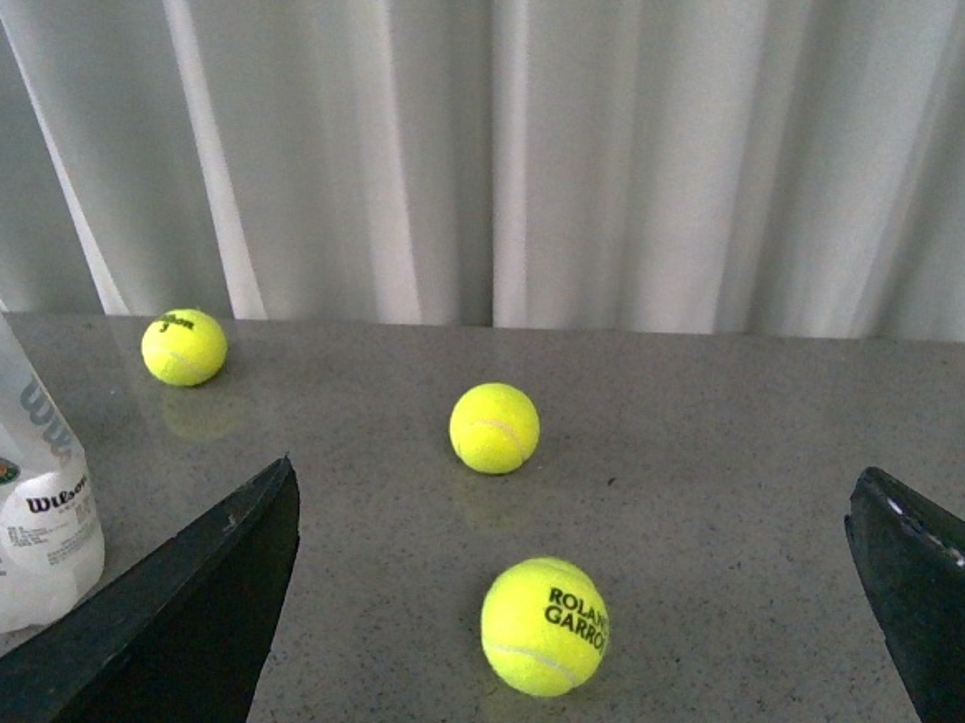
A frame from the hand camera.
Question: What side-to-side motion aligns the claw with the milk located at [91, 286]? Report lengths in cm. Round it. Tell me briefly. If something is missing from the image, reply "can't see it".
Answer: can't see it

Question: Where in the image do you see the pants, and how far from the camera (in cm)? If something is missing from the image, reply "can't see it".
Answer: can't see it

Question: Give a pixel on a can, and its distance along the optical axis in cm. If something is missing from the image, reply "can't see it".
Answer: [28, 508], 34 cm

